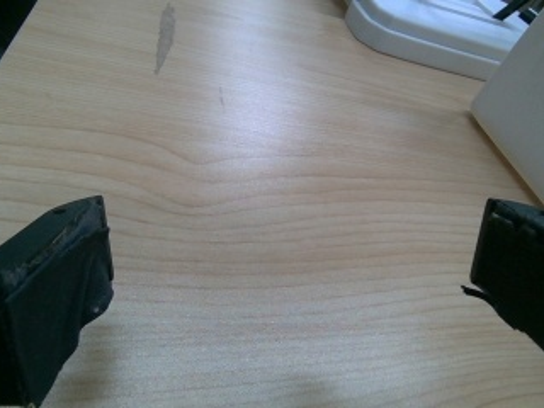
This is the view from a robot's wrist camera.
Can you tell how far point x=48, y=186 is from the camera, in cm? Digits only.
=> 12.7
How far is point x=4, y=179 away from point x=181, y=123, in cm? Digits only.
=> 7.6
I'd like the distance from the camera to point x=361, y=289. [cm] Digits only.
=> 14.0
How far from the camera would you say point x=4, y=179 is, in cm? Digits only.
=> 12.3
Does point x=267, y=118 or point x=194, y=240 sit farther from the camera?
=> point x=267, y=118
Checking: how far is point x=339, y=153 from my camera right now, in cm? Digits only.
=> 19.4
